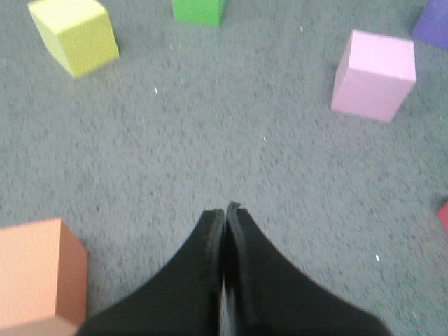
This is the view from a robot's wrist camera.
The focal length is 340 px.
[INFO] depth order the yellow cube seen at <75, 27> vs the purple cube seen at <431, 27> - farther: The purple cube.
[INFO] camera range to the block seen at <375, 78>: 33.0 cm.
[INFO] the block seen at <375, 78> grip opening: 7.9 cm.
